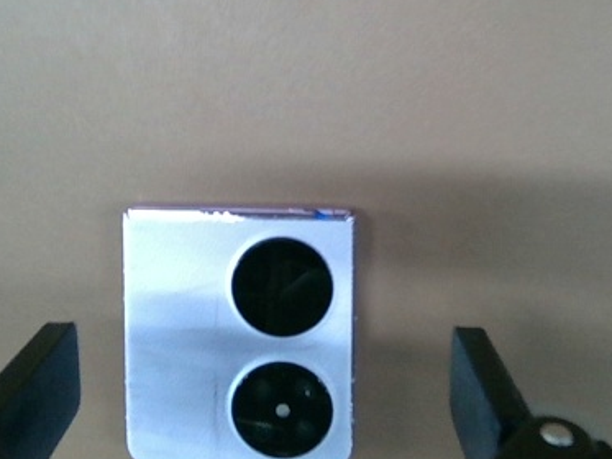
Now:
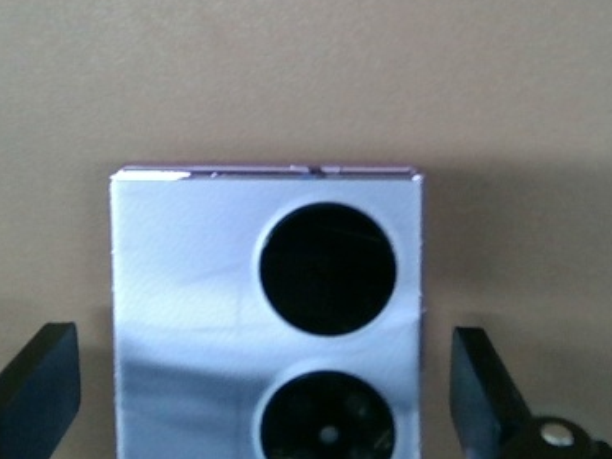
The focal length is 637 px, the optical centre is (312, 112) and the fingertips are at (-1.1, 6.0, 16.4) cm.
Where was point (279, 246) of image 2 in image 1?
[246, 269]
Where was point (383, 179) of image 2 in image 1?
[324, 220]
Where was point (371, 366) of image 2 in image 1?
[314, 360]
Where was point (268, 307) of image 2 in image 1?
[237, 313]
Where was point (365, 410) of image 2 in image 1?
[309, 392]
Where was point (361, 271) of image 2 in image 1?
[307, 288]
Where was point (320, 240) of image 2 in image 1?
[277, 264]
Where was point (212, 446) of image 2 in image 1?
[196, 417]
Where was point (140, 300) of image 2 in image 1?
[144, 307]
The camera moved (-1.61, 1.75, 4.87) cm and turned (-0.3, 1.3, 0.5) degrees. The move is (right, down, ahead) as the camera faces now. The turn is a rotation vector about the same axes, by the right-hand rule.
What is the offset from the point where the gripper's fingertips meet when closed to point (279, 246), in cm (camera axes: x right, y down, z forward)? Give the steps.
Same point in image 1: (246, 269)
Lens distortion: small
Corrected for the turn = (246, 269) rotated by (0.3, -1.3, -0.5) degrees = (233, 267)
Parallax in x = 233 - 279 = -46 px
Pixels from centre = 233 - 312 = -79 px
Depth = (focal length * move right - pixels from centre * move ahead) / parallax = (637 * (-1.61) - (-79) * 4.87) / (-46) = (-1025.57 - (-384.73)) / (-46) = -640.84 / (-46) = 13.9 cm
Right of the camera = (x - centre x) * depth / focal length = (279 - 312) * 13.9 / 637 = -0.7 cm
Down from the camera = (y - centre y) * depth / focal length = (246 - 112) * 13.9 / 637 = 2.9 cm
Offset = (right, down, depth) - fingertips = (-0.7, 2.9, 13.9) - (-1.1, 6.0, 16.4) = (0.4, -3.1, -2.5) cm
Is that point where the fingertips would close? no
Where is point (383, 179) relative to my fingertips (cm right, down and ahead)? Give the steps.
Same point in image 1: (324, 220)
Lens distortion: small
Corrected for the turn = (324, 220) rotated by (0.3, -1.3, -0.5) degrees = (310, 217)
Parallax in x = 310 - 383 = -73 px
Pixels from centre = 310 - 312 = -2 px
Depth = (focal length * move right - pixels from centre * move ahead) / parallax = (637 * (-1.61) - (-2) * 4.87) / (-73) = (-1025.57 - (-9.74)) / (-73) = -1015.83 / (-73) = 13.9 cm
Right of the camera = (x - centre x) * depth / focal length = (383 - 312) * 13.9 / 637 = 1.5 cm
Down from the camera = (y - centre y) * depth / focal length = (179 - 112) * 13.9 / 637 = 1.5 cm
Offset = (right, down, depth) - fingertips = (1.5, 1.5, 13.9) - (-1.1, 6.0, 16.4) = (2.6, -4.5, -2.5) cm
Is that point where the fingertips would close? no
